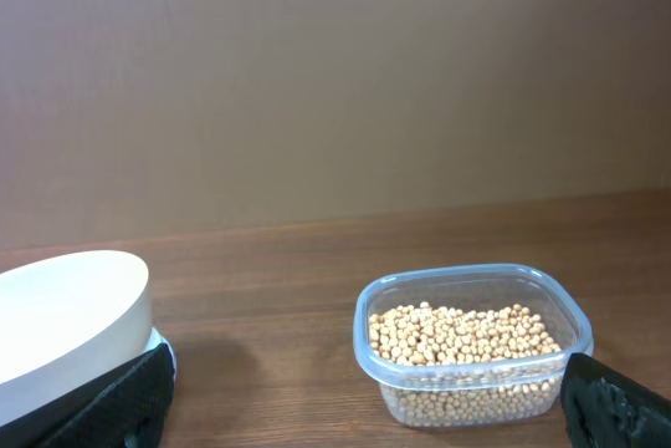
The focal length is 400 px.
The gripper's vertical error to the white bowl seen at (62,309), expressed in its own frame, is 0.147 m down.
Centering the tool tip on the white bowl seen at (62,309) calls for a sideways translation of 0.275 m left.
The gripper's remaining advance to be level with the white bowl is 0.219 m.
